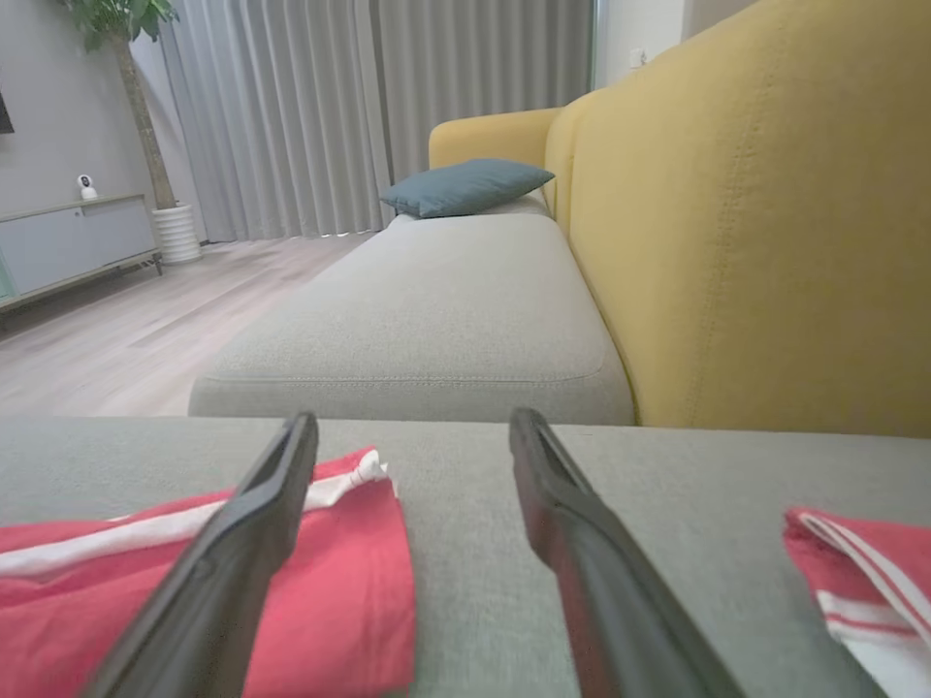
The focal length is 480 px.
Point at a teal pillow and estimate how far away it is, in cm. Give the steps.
Position in the image: (460, 190)
Edge pixels: (391, 206), (543, 170)
Span in the image = sqrt((543 - 391)**2 + (206 - 170)**2) = 156 px
Actual span ~ 53.0 cm
Distance from the camera = focal length * actual span / span in the image = 480 * 53.0 / 156 = 163.1 cm
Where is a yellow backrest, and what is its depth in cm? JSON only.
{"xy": [796, 209], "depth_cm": 34.7}
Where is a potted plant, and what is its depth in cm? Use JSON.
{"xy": [111, 30], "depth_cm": 275.0}
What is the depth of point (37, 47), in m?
2.478
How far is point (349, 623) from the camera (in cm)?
18.3
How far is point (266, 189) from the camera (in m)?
3.778
